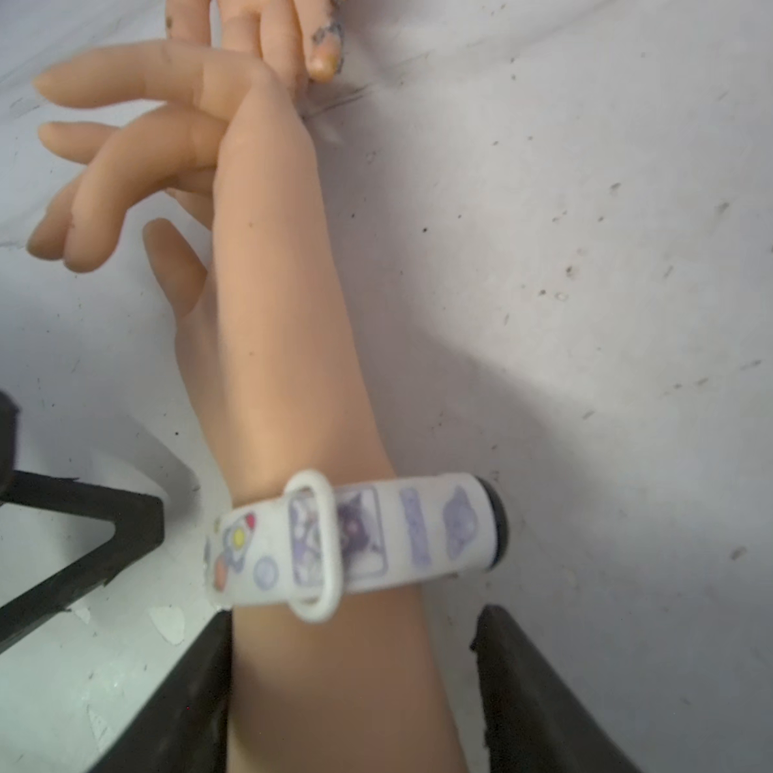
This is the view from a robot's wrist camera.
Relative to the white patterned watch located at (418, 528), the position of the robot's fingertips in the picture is lower.
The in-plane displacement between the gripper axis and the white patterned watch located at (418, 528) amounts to 1.0 centimetres to the right and 3.3 centimetres up.
